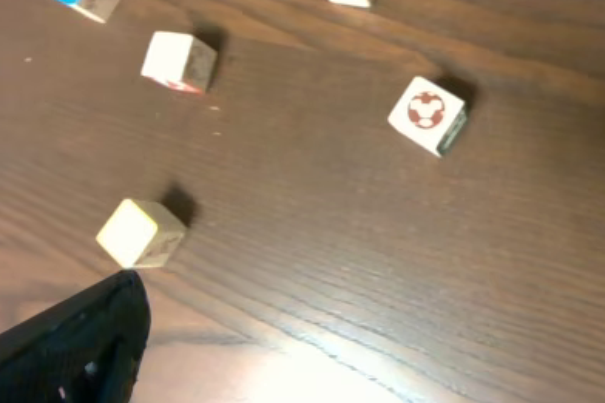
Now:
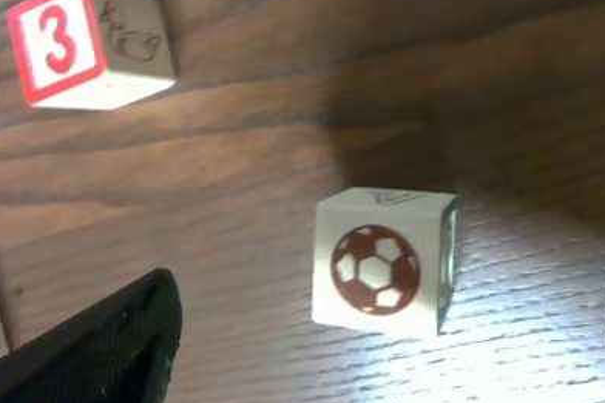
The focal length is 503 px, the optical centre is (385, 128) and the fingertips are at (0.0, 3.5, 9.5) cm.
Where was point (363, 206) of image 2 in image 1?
[434, 86]
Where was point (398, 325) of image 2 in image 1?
[423, 134]
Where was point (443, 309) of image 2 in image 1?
[443, 144]
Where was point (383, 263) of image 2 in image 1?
[430, 109]
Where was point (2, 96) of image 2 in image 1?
out of view
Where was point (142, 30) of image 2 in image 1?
out of view
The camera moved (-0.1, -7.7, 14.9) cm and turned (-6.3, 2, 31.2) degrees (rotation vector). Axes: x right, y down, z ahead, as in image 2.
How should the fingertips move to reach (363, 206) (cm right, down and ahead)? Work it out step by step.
Same point in image 1: (434, 86)
Lens distortion: small
With the camera's turn undone = (434, 86) rotated by (6.3, -2, -31.2) degrees = (374, 17)
Disparity in y = 17 - 206 = -189 px
Pixels from centre = 17 - 128 = -111 px
Depth = (focal length * move down - pixels from centre * move ahead) / disparity = (503 * (-7.7) - (-111) * 14.9) / (-189) = (-3873.1 - (-1653.9)) / (-189) = -2219.2 / (-189) = 11.7 cm
Right of the camera = (x - centre x) * depth / focal length = (363 - 385) * 11.7 / 503 = -0.5 cm
Down from the camera = (y - centre y) * depth / focal length = (206 - 128) * 11.7 / 503 = 1.8 cm
Offset = (right, down, depth) - fingertips = (-0.5, 1.8, 11.7) - (0.0, 3.5, 9.5) = (-0.5, -1.7, 2.2) cm
Would the fingertips close on that exact spot? no
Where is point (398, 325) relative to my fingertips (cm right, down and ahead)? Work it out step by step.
Same point in image 1: (423, 134)
Lens distortion: small
With the camera's turn undone = (423, 134) rotated by (6.3, -2, -31.2) degrees = (389, 65)
Disparity in y = 65 - 325 = -260 px
Pixels from centre = 65 - 128 = -63 px
Depth = (focal length * move down - pixels from centre * move ahead) / disparity = (503 * (-7.7) - (-63) * 14.9) / (-260) = (-3873.1 - (-938.7)) / (-260) = -2934.4 / (-260) = 11.3 cm
Right of the camera = (x - centre x) * depth / focal length = (398 - 385) * 11.3 / 503 = 0.3 cm
Down from the camera = (y - centre y) * depth / focal length = (325 - 128) * 11.3 / 503 = 4.4 cm
Offset = (right, down, depth) - fingertips = (0.3, 4.4, 11.3) - (0.0, 3.5, 9.5) = (0.3, 0.9, 1.8) cm
Would the fingertips close on that exact spot? maybe
